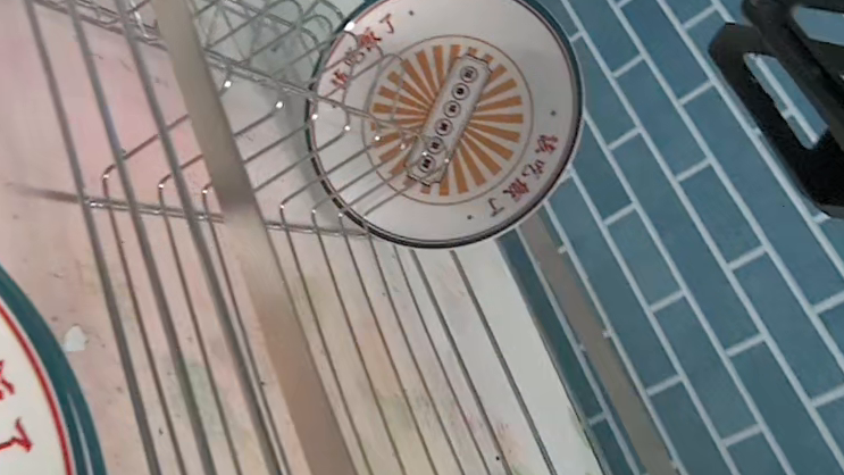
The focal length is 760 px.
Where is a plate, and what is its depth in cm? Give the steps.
Position in the image: (448, 72)
Endpoints: (309, 110), (582, 110)
Size in pixels = 582 - 309 = 273 px
Actual size ~ 17.7 cm
Depth = focal length * actual size / size in pixels = 760 * 17.7 / 273 = 49.3 cm
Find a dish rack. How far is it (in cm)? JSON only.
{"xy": [387, 464], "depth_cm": 41.8}
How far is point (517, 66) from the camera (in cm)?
49.9
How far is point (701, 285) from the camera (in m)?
0.733
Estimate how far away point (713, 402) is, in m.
0.708
